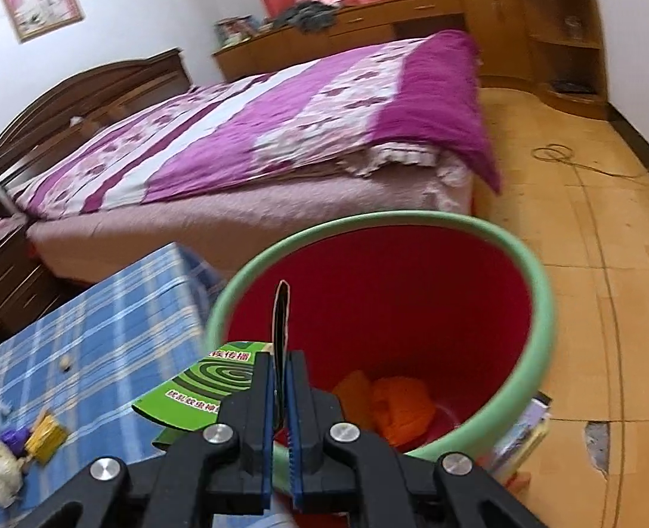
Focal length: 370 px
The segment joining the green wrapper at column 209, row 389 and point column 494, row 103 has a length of 2.6m.
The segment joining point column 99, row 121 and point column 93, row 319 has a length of 2.2m.
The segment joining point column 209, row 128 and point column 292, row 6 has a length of 2.2m.
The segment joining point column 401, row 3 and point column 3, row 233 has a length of 3.0m.
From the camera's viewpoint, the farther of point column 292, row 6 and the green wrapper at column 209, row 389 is point column 292, row 6.
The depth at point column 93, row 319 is 0.4m.
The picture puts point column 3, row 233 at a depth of 1.3m.
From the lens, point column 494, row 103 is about 2.1m away.
